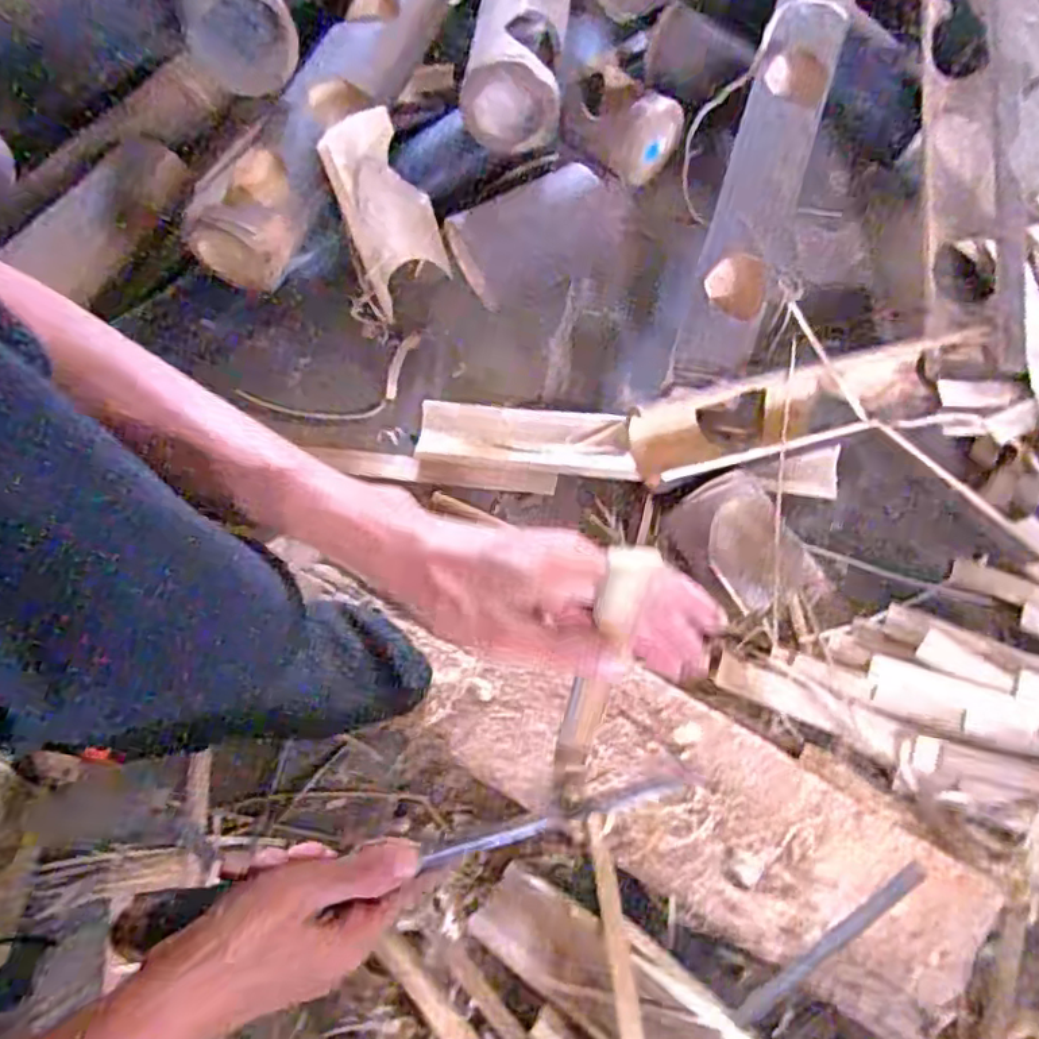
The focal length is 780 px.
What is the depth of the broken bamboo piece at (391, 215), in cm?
62.3
